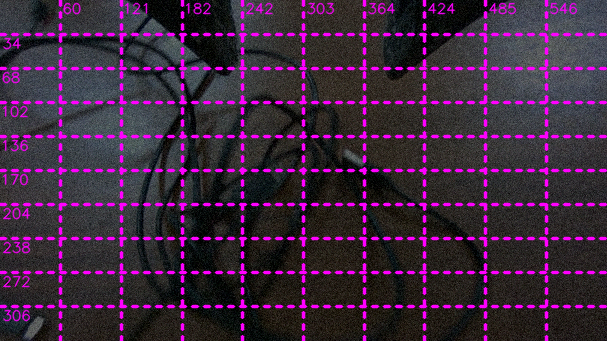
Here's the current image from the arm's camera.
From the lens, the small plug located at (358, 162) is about 173 millimeters away.
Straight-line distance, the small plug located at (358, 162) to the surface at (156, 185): 127 millimeters.
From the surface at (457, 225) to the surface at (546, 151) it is 69 millimeters.
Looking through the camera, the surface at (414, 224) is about 166 millimeters away.
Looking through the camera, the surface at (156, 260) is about 177 millimeters away.
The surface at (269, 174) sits 188 millimeters from the camera.
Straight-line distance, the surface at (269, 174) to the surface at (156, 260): 82 millimeters.
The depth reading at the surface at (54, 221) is 196 millimeters.
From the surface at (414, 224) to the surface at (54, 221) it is 222 millimeters.
